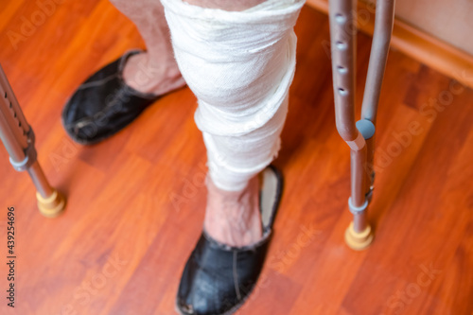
farthest of the spot at pixel (267, 101) and the crutch shaft at (40, 180): crutch shaft at (40, 180)
the crutch rubber tip at (51, 204) distance to camera (m): 1.49
lens-to-worn black shoe at (104, 104) distance (m): 1.55
lens-to-spot at pixel (131, 148) distance (m): 1.56
